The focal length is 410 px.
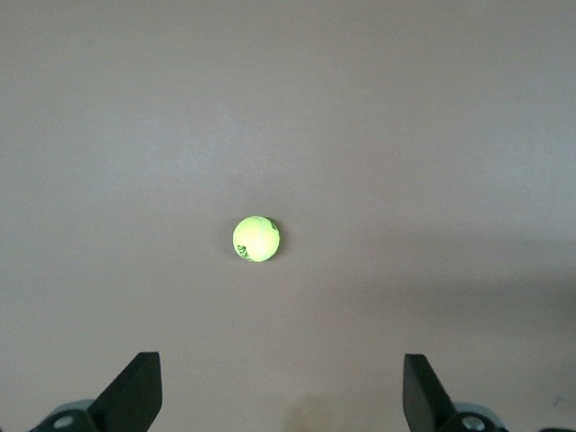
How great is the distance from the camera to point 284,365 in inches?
26.19

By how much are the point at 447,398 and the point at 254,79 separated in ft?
1.948

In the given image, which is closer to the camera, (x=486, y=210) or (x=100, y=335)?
(x=486, y=210)

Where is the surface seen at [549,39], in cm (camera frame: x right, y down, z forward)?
(39.4, -26.5, 60.0)

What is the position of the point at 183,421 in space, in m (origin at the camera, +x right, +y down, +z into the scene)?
(-0.173, 0.343, 0.687)

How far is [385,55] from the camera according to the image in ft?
2.036

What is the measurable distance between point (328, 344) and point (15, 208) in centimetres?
55.0

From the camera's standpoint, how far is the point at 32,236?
683 mm

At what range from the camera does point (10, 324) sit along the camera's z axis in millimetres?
697

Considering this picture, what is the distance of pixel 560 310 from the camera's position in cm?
62.4

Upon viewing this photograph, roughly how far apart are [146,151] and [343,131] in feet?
1.017

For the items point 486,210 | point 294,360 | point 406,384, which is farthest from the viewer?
point 294,360

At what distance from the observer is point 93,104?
661 mm

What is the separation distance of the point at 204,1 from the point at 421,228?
48.1cm

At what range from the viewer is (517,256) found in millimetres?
624

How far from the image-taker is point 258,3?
2.070 ft

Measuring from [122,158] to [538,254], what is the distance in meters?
0.669

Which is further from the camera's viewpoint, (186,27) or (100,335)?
(100,335)

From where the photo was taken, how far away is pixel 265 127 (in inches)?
25.29

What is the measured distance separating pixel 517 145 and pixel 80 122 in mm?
682

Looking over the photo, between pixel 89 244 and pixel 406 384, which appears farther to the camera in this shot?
pixel 89 244

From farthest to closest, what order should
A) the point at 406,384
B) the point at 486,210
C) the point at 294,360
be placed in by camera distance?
the point at 294,360, the point at 486,210, the point at 406,384

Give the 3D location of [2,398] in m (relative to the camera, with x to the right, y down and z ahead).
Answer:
(-0.478, 0.307, 0.707)
